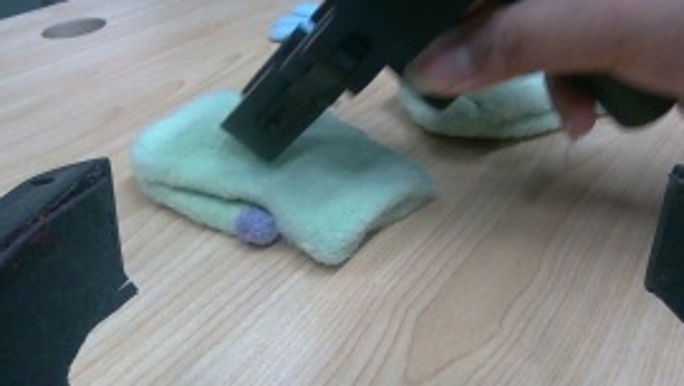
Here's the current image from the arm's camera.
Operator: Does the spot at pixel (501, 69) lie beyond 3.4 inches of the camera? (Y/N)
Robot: Y
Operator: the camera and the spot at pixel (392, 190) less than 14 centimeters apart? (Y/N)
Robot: N
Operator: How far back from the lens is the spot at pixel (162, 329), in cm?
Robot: 17.2
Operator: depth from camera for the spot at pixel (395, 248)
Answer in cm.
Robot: 19.8
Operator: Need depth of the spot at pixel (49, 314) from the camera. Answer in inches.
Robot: 3.0
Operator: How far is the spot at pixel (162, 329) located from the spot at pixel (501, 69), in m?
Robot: 0.132
